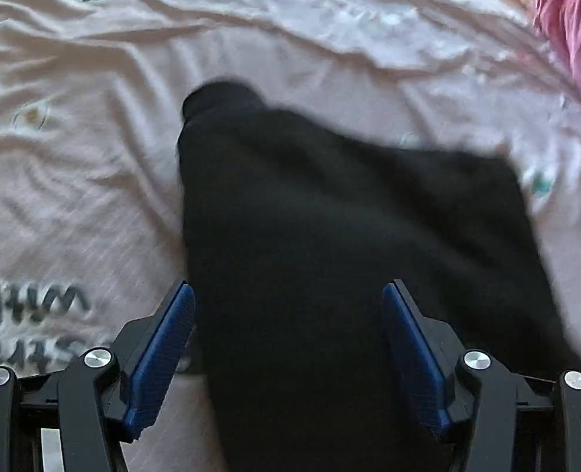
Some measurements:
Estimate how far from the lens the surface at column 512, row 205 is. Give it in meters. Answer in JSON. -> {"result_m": 0.190}
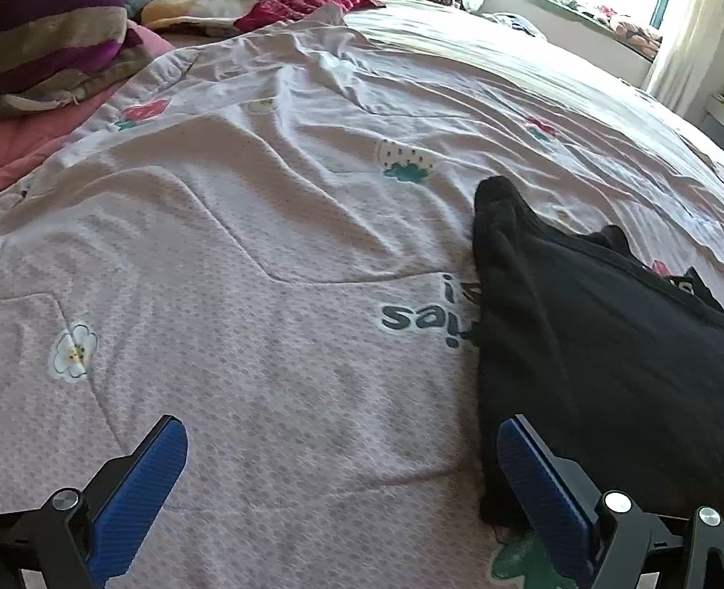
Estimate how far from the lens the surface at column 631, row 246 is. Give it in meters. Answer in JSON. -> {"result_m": 0.322}
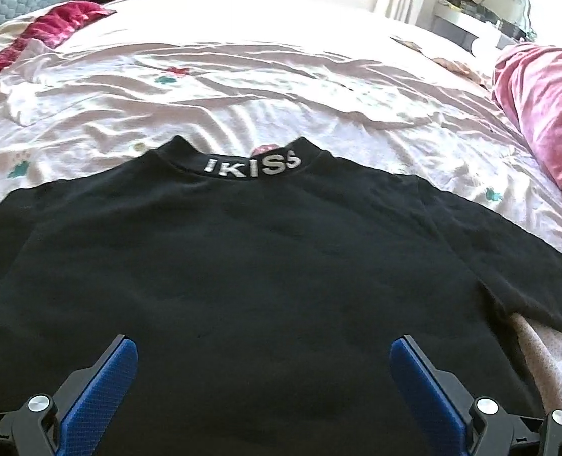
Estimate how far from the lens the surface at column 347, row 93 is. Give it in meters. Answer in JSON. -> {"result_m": 0.459}
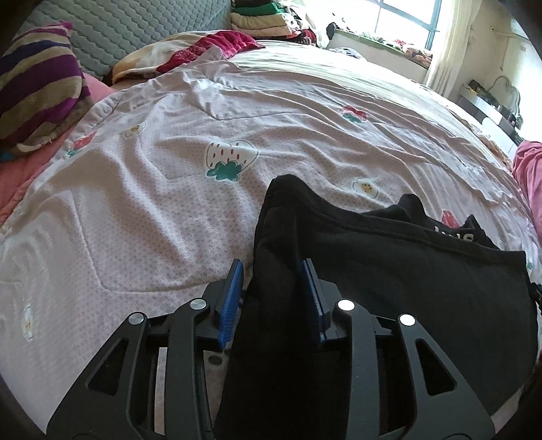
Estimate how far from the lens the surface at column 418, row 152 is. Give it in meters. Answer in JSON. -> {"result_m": 0.283}
